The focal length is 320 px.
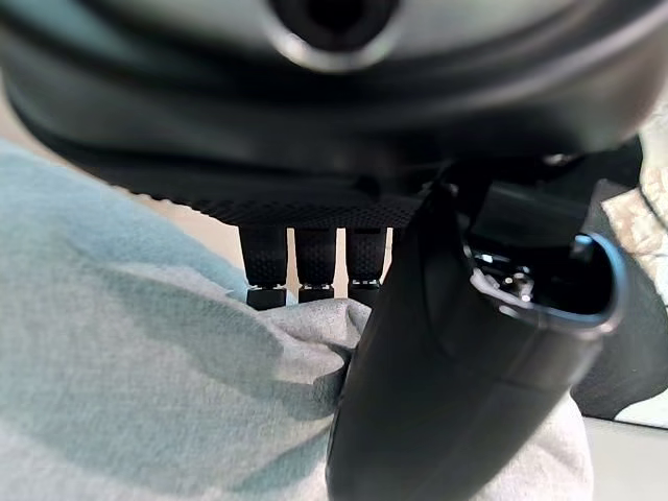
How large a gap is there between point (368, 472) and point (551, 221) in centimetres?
7.9

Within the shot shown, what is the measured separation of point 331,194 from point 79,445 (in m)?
0.11

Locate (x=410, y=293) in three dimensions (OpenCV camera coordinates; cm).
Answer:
(1.4, 0.7, 6.9)

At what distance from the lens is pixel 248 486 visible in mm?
95

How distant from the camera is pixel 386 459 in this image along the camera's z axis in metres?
0.08

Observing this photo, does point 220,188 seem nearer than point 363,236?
Yes

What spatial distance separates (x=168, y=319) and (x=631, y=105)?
0.13 m

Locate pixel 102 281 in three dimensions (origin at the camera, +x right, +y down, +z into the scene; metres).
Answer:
(-0.082, 0.006, 0.105)

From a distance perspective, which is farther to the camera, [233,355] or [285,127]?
[233,355]

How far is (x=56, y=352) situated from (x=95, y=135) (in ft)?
0.26

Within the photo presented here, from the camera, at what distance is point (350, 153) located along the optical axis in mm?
61

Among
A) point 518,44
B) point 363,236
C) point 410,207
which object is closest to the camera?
point 518,44

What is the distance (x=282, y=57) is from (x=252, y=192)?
0.095ft

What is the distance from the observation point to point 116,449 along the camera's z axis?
9.6 cm

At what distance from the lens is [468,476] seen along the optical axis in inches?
3.00

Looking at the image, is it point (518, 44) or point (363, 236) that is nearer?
point (518, 44)

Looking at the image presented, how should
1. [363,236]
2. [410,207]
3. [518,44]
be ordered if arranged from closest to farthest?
[518,44] < [410,207] < [363,236]

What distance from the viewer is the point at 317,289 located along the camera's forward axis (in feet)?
0.47

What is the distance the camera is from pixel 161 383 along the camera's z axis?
0.10 metres

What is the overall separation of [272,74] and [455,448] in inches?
3.26

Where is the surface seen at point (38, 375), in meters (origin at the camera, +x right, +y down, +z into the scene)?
(-0.095, 0.034, 0.095)

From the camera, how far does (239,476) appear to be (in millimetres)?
95

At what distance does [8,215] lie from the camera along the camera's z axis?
102 mm
